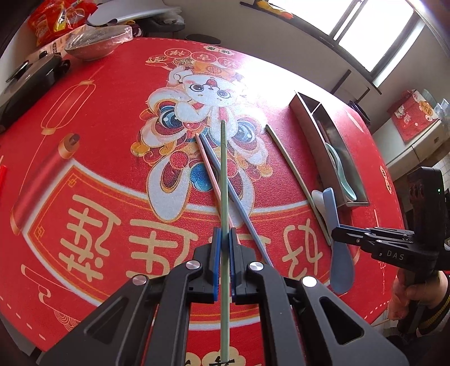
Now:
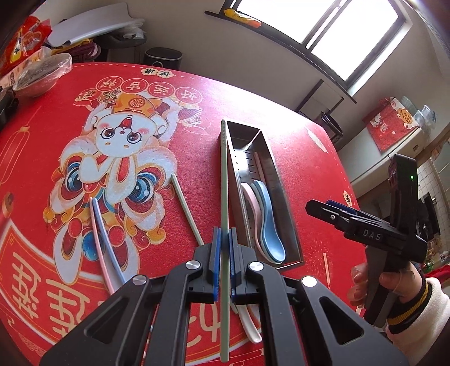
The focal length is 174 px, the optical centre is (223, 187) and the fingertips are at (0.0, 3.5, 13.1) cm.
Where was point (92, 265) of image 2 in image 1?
[204, 196]
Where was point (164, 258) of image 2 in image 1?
[274, 189]
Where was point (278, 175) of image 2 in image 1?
[343, 140]
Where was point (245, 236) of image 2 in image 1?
[334, 175]
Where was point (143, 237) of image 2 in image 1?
[254, 170]
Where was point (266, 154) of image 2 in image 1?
[327, 123]
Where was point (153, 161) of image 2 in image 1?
[248, 113]
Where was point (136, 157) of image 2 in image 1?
[231, 108]
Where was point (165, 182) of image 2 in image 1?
[262, 130]
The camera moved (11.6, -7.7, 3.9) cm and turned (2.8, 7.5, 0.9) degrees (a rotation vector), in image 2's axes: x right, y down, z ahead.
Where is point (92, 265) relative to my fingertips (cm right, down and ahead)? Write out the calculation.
Same point in image 1: (204, 196)
Lens distortion: too large to triangulate
Estimated depth ≈ 15.5 cm
Right of the camera ≈ -16.4 cm
Down from the camera ≈ 9.8 cm
Offset = (right, down, depth) − fingertips = (-16.4, 9.8, 15.5) − (0.0, 3.5, 13.1) = (-16.4, 6.3, 2.4) cm
If I closed now, would that point be between the fingertips? no
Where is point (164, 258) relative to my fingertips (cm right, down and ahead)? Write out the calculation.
Same point in image 1: (274, 189)
Lens distortion: too large to triangulate
Estimated depth ≈ 20.1 cm
Right of the camera ≈ -7.6 cm
Down from the camera ≈ 9.1 cm
Offset = (right, down, depth) − fingertips = (-7.6, 9.1, 20.1) − (0.0, 3.5, 13.1) = (-7.6, 5.6, 7.0) cm
If I closed now, would that point be between the fingertips? no
